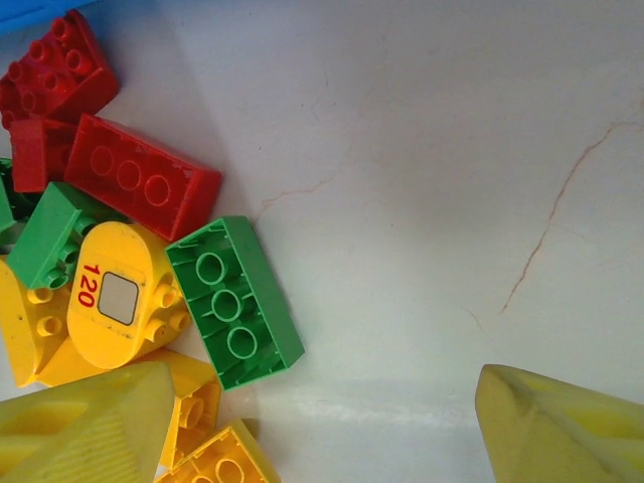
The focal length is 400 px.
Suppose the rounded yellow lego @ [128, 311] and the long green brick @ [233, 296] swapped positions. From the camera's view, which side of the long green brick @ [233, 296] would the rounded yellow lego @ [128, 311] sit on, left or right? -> right
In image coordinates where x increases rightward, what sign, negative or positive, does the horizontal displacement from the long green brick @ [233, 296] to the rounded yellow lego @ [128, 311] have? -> negative
